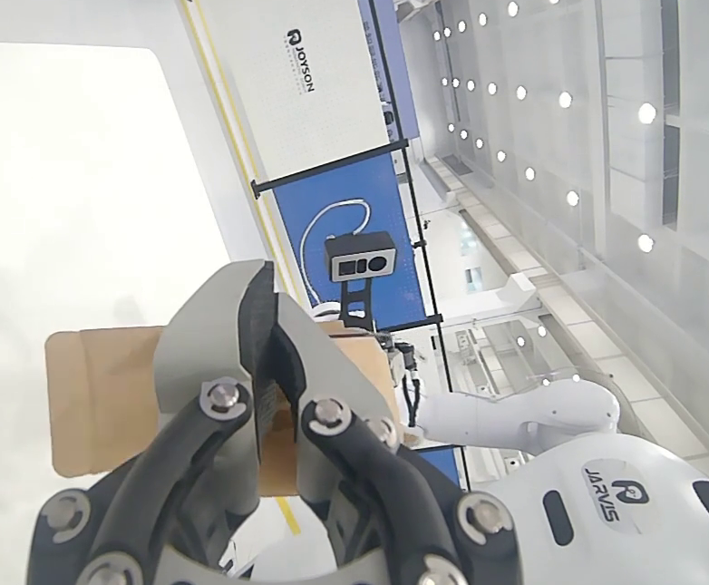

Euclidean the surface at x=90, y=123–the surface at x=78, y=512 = 0.55 m.
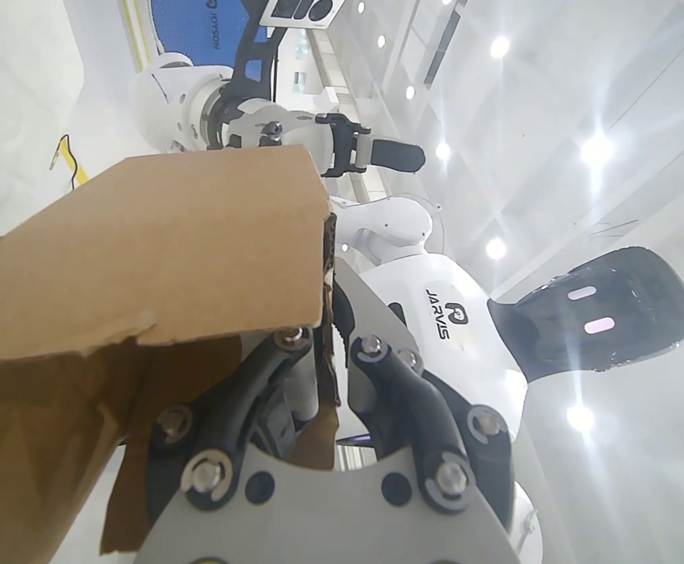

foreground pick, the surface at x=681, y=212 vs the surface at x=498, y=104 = The surface at x=681, y=212.
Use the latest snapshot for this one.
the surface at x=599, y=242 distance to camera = 3.75 m.
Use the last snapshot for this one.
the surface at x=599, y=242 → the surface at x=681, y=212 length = 0.84 m.
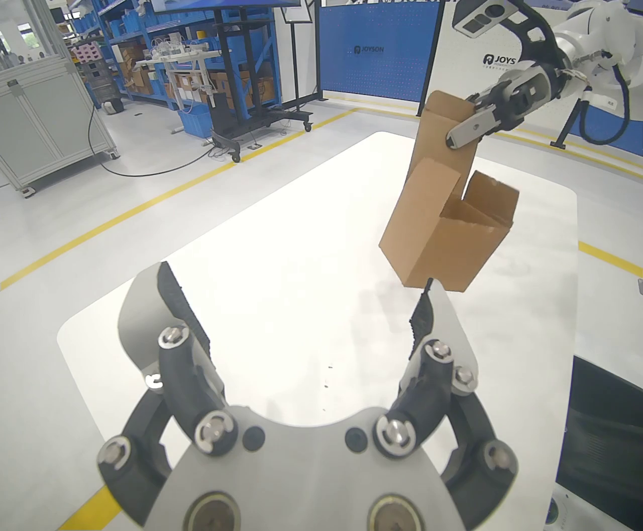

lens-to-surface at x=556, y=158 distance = 1.98 m.
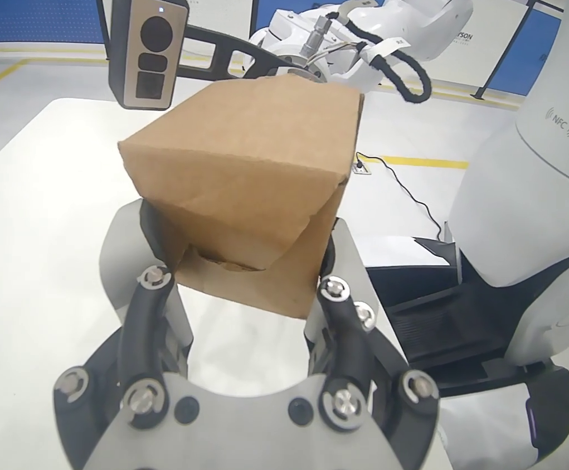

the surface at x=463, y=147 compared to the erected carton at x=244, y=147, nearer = The erected carton at x=244, y=147.
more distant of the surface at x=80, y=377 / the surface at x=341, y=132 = The surface at x=341, y=132.
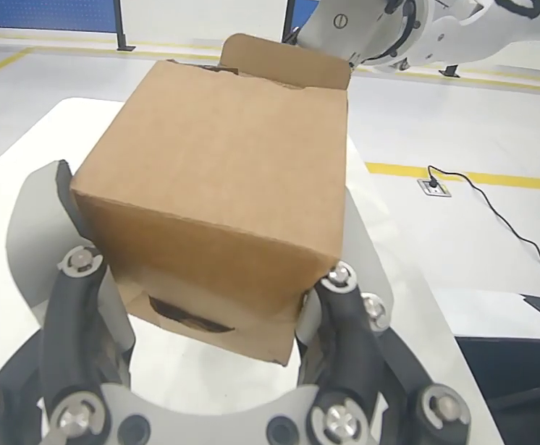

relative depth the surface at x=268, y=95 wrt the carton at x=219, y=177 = 0.03 m.
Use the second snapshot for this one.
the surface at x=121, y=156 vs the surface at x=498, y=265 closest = The surface at x=121, y=156.
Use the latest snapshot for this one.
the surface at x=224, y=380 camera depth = 0.30 m.
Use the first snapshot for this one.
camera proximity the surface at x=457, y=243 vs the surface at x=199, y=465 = The surface at x=199, y=465.
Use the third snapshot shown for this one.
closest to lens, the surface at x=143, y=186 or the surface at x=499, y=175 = The surface at x=499, y=175.
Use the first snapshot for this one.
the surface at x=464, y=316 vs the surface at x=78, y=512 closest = The surface at x=78, y=512.
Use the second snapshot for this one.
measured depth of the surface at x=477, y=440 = 0.07 m.
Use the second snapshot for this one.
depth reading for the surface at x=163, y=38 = 2.37 m.
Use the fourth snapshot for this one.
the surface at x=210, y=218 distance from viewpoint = 0.09 m.
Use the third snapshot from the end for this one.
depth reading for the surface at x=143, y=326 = 0.08 m.
